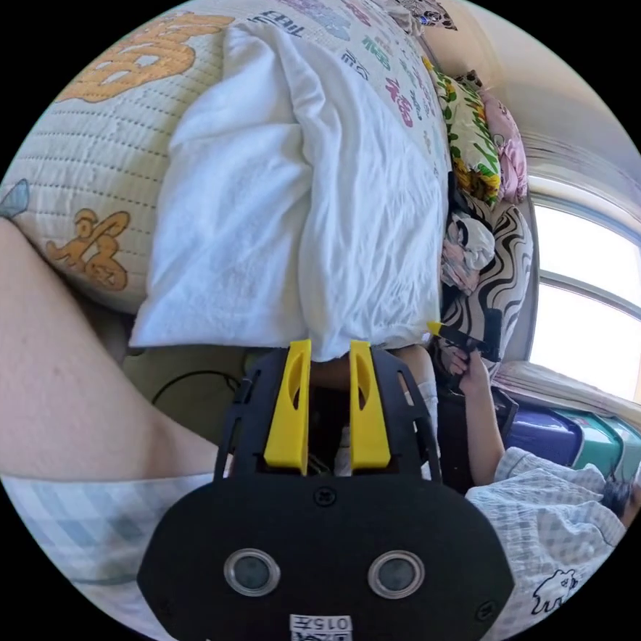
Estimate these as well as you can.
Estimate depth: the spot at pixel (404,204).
Roughly 0.259 m
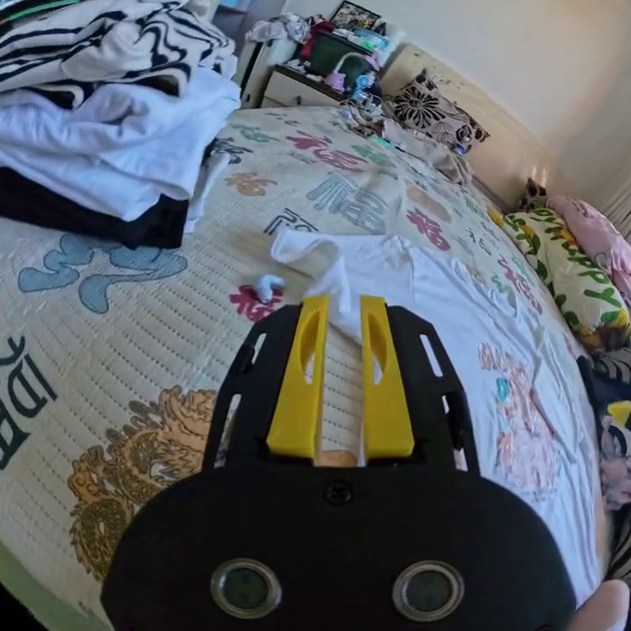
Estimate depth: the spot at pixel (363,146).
Roughly 0.675 m
